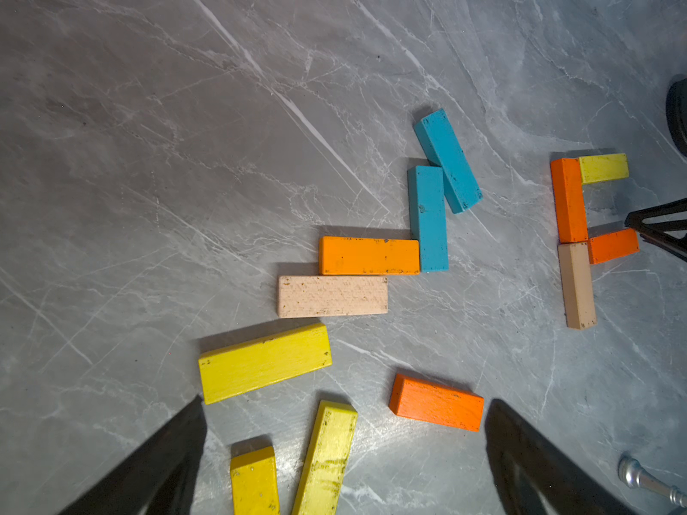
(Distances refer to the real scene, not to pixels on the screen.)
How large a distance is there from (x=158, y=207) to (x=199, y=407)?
6.18 inches

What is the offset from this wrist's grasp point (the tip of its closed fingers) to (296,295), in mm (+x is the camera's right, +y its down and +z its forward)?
(-36, -23, 118)

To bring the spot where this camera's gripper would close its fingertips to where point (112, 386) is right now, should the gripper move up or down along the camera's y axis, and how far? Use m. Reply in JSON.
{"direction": "down", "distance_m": 0.027}

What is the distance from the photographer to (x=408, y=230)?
264 millimetres

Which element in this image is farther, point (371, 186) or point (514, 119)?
point (514, 119)

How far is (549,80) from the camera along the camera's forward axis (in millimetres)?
337

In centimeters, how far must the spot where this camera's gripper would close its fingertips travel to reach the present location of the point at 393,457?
19.2

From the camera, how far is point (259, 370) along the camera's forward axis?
20.2 cm

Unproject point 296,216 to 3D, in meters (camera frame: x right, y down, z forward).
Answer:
(-0.038, -0.030, 0.231)

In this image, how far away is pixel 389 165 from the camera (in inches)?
10.27

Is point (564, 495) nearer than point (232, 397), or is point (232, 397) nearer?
point (564, 495)

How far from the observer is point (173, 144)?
0.206 metres

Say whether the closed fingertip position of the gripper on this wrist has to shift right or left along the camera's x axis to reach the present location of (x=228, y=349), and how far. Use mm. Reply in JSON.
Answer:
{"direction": "left", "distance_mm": 81}

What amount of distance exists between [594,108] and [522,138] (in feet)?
0.460

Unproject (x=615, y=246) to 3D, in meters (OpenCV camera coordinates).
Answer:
(0.324, -0.012, 0.337)

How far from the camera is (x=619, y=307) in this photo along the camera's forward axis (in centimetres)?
35.4

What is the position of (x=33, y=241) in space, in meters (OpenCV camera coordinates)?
(-0.188, -0.009, 0.179)

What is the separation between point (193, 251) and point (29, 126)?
0.383 feet

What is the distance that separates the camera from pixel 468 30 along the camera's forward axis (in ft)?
0.985

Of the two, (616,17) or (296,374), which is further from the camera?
(616,17)

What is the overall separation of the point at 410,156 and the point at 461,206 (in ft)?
0.211

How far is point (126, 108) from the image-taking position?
19.8 cm

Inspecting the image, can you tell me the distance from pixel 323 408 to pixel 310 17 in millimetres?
298

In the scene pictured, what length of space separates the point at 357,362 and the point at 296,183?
147 millimetres

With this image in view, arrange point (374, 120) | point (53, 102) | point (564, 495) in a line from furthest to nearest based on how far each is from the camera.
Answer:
point (374, 120) > point (53, 102) > point (564, 495)

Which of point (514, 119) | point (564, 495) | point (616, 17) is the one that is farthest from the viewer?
point (616, 17)

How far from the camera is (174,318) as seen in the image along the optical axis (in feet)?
0.657
